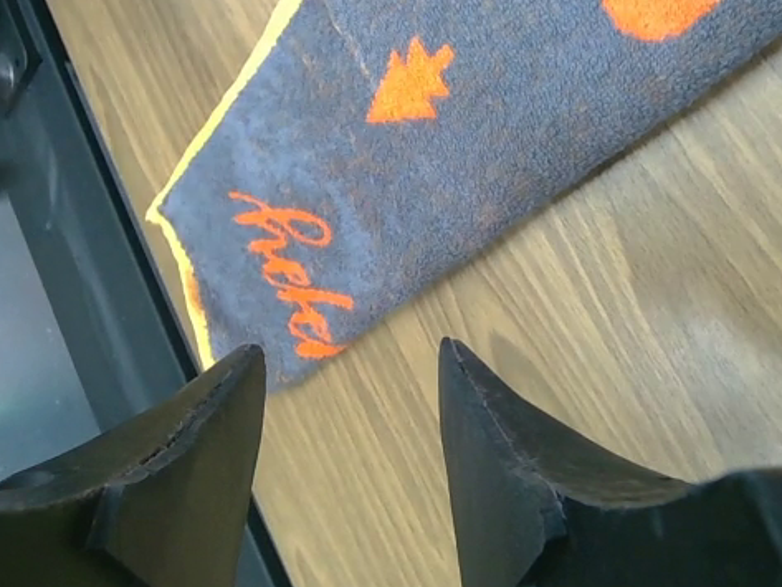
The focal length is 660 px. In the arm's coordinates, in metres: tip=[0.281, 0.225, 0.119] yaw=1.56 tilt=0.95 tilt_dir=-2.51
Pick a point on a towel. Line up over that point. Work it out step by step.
Towel: at (496, 27)
Spot straight below the gripper: (535, 293)
Error right in the picture ~ -0.010 m
Error up in the picture ~ 0.085 m
Picture right, in the arm's axes = (cos(yaw), sin(yaw)) = (cos(1.56), sin(1.56)) = (0.011, 1.000)
Picture up, in the arm's axes = (-sin(yaw), cos(yaw)) = (-1.000, 0.011)
Move = error right * picture right + error up * picture up = -0.010 * (0.011, 1.000) + 0.085 * (-1.000, 0.011) = (-0.085, -0.009) m
New position = tip + move = (0.281, 0.225) + (-0.085, -0.009) = (0.196, 0.216) m
Length of the move = sqrt((-0.085)**2 + (-0.009)**2) = 0.085 m
Lined up to begin with (within 0.02 m)? 0.085 >= 0.02, so no
